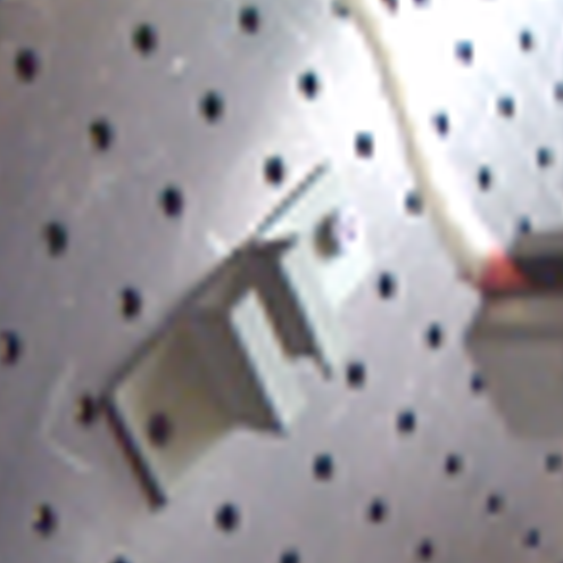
depth to the fixture located at [219, 384] ... 23.9 centimeters
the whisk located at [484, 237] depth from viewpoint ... not in view
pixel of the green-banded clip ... no green-banded clip in view
the point at [484, 534] vs the point at [285, 120] farther ... the point at [484, 534]
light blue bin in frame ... nope
